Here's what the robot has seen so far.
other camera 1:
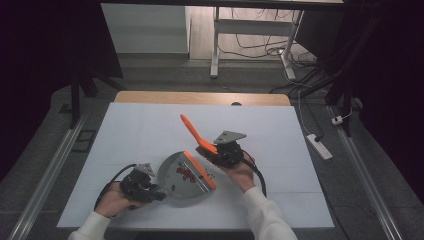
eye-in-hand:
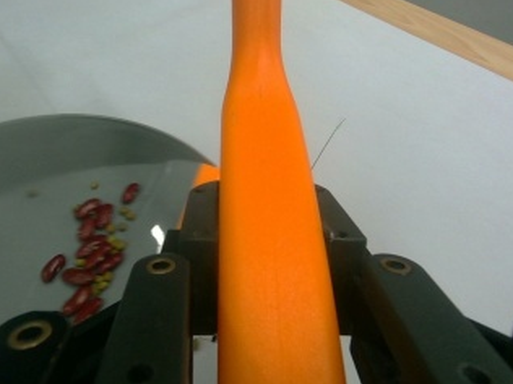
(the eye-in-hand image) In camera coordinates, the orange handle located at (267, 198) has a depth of 8.3 centimetres.
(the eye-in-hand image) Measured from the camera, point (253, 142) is 9.2 centimetres away.
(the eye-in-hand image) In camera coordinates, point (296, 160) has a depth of 9.0 centimetres.
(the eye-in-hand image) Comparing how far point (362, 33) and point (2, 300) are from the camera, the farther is point (362, 33).
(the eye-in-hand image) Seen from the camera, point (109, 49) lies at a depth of 28.8 centimetres.
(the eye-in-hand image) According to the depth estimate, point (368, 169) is 22.9 centimetres from the camera.
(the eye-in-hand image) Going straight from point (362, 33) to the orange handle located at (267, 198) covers 30.0 centimetres.
